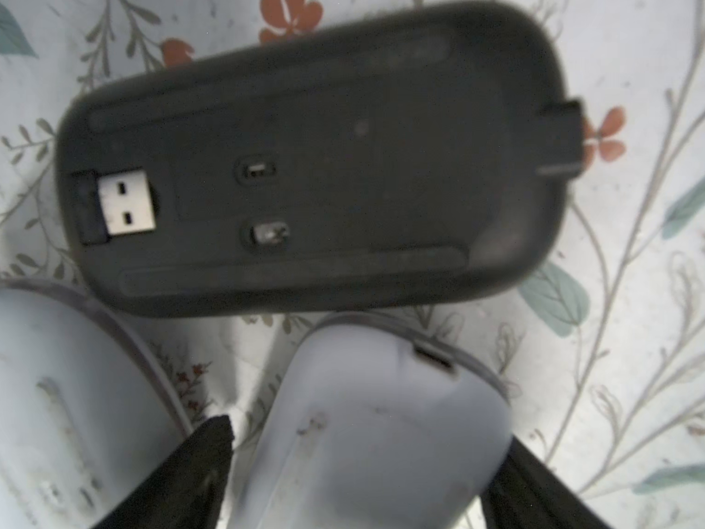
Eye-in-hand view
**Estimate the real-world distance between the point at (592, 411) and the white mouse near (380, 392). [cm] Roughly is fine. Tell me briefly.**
7 cm or so.

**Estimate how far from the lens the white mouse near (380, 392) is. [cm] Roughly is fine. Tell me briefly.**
Looks like 7 cm.

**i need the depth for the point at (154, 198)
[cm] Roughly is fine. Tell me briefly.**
I'd estimate 7 cm.

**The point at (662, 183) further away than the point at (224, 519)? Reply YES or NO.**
NO

